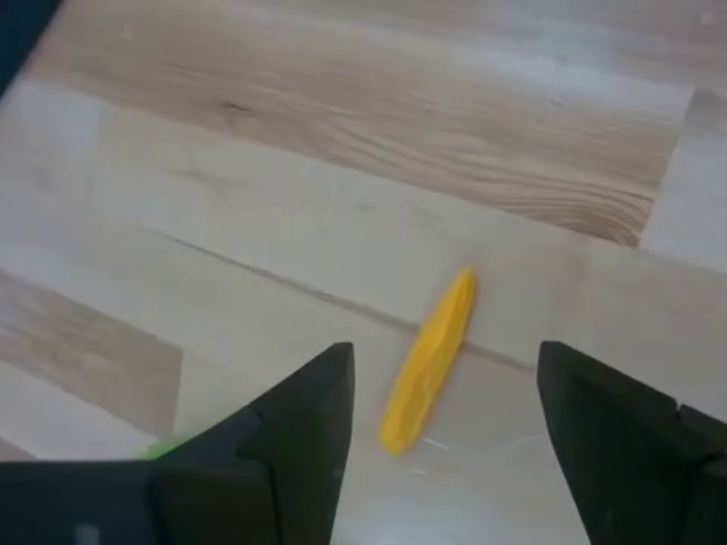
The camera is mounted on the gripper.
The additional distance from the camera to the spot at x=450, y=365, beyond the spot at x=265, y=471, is 103 millimetres.
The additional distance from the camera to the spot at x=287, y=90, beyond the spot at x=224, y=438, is 104 millimetres.
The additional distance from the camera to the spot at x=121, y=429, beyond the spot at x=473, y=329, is 73 millimetres.
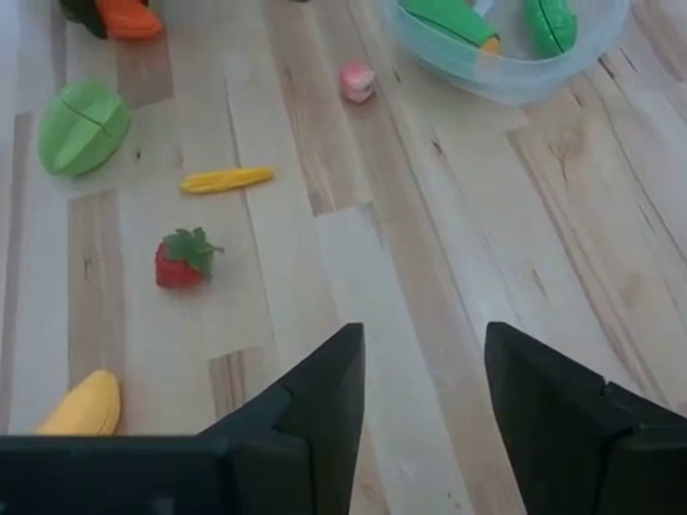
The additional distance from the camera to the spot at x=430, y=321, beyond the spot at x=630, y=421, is 236 millimetres.
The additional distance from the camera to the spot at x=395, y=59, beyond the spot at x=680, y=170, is 74 millimetres.
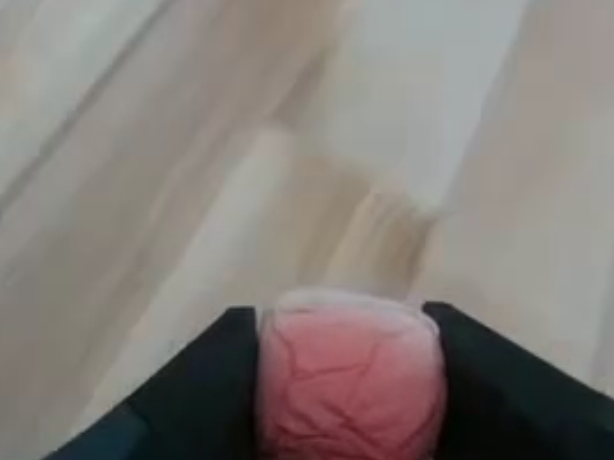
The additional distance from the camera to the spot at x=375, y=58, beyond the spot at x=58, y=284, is 50 millimetres.
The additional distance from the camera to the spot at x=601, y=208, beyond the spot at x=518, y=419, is 112 millimetres.
